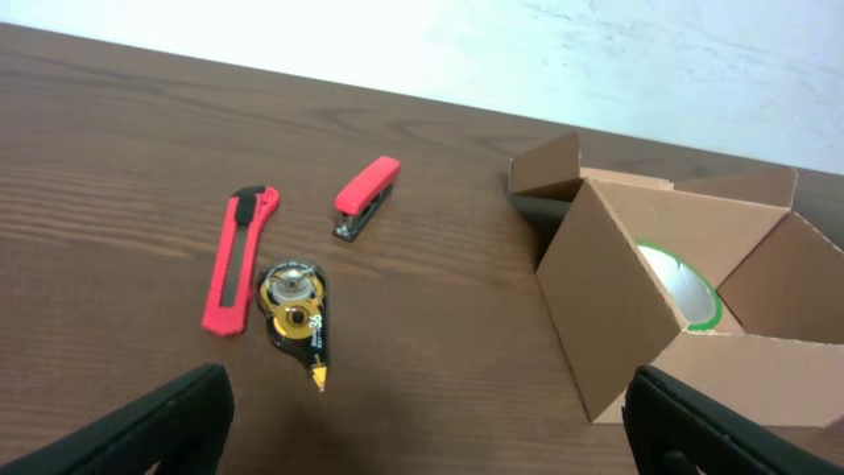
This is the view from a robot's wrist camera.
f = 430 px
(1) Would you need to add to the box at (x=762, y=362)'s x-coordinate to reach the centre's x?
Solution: No.
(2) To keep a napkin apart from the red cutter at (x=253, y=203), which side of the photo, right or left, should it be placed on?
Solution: Right.
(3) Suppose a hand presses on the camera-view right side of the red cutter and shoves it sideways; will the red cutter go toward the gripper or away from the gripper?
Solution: Away from the gripper.
